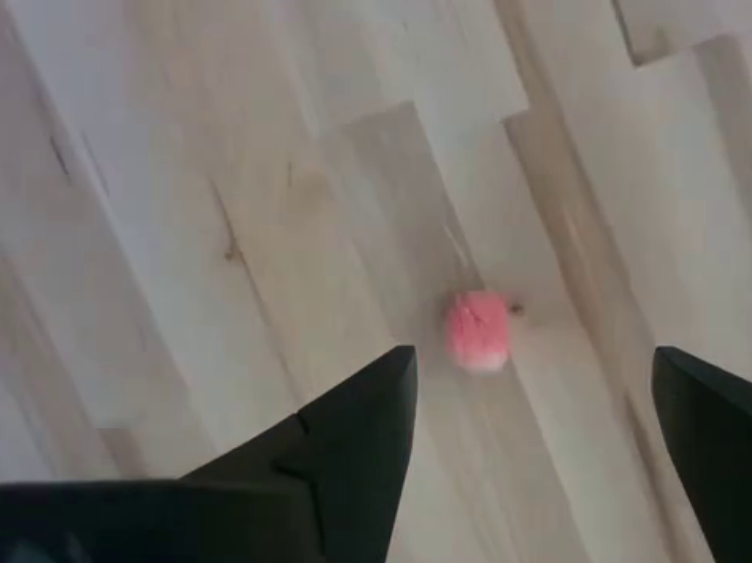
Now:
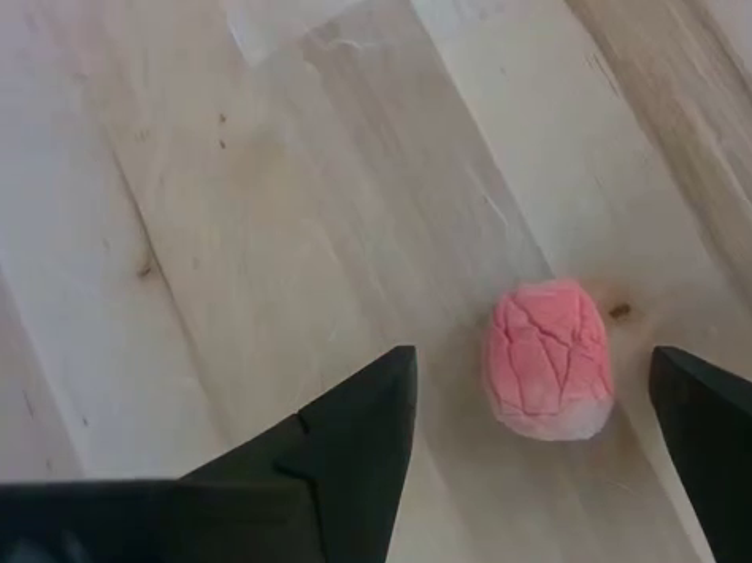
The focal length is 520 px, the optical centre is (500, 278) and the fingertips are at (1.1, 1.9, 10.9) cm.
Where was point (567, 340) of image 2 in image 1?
[489, 324]
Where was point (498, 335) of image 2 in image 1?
[456, 320]
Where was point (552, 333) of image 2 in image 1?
[482, 320]
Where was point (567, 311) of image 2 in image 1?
[490, 309]
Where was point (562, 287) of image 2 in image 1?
[489, 296]
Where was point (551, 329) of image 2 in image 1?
[481, 317]
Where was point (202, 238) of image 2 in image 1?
[272, 239]
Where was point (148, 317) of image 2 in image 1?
[231, 283]
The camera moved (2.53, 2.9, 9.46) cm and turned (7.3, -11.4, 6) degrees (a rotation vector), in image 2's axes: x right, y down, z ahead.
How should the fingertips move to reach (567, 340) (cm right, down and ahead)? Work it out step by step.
Match in image 1: (489, 324)
Lens distortion: small
Corrected for the turn = (489, 324) rotated by (-7.3, 11.4, -6) degrees = (603, 389)
Parallax in y = 389 - 340 = 49 px
Pixels from centre = 389 - 278 = 111 px
Depth = (focal length * move down - pixels from centre * move ahead) / parallax = (520 * 2.9 - 111 * 9.46) / 49 = (1508 - 1050.06) / 49 = 457.94 / 49 = 9.3 cm
Right of the camera = (x - centre x) * depth / focal length = (567 - 500) * 9.3 / 520 = 1.2 cm
Down from the camera = (y - centre y) * depth / focal length = (340 - 278) * 9.3 / 520 = 1.1 cm
Offset = (right, down, depth) - fingertips = (1.2, 1.1, 9.3) - (1.1, 1.9, 10.9) = (0.1, -0.8, -1.6) cm
Would closing now pinch that exact spot? maybe
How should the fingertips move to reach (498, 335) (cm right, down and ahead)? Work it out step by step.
Match in image 1: (456, 320)
Lens distortion: small
Corrected for the turn = (456, 320) rotated by (-7.3, 11.4, -6) degrees = (568, 387)
Parallax in x = 568 - 498 = 70 px
Pixels from centre = 568 - 500 = 68 px
Depth = (focal length * move right - pixels from centre * move ahead) / parallax = (520 * 2.53 - 68 * 9.46) / 70 = (1315.6 - 643.28) / 70 = 672.32 / 70 = 9.6 cm
Right of the camera = (x - centre x) * depth / focal length = (498 - 500) * 9.6 / 520 = 0.0 cm
Down from the camera = (y - centre y) * depth / focal length = (335 - 278) * 9.6 / 520 = 1.1 cm
Offset = (right, down, depth) - fingertips = (0.0, 1.1, 9.6) - (1.1, 1.9, 10.9) = (-1.1, -0.8, -1.3) cm
Would closing now pinch that exact spot? maybe
